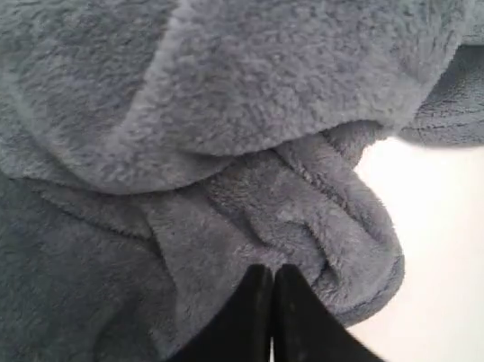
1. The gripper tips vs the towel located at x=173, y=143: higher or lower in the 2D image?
lower
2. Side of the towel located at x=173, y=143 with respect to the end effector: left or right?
left
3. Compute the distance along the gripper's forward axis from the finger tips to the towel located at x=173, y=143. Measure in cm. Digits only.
4.8
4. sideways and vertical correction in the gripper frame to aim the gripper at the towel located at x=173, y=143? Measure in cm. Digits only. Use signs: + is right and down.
-3.3, -3.8
